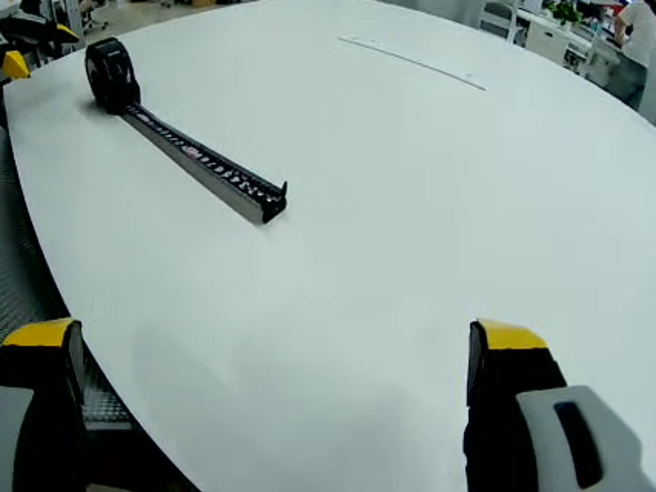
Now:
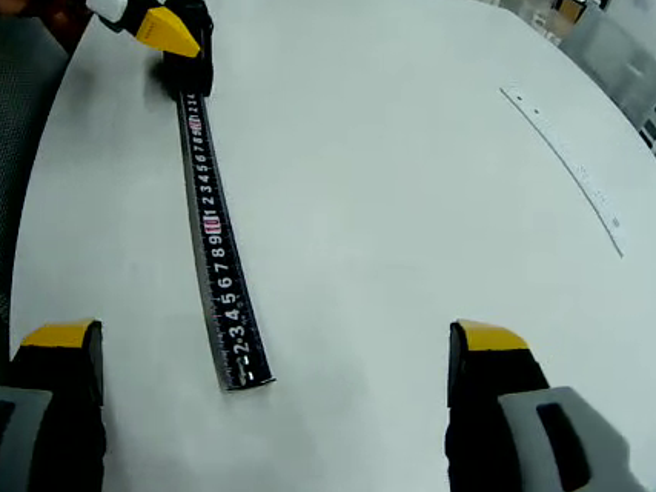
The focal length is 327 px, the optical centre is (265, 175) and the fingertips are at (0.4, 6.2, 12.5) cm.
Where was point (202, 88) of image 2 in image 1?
[133, 100]
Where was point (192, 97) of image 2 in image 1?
[130, 106]
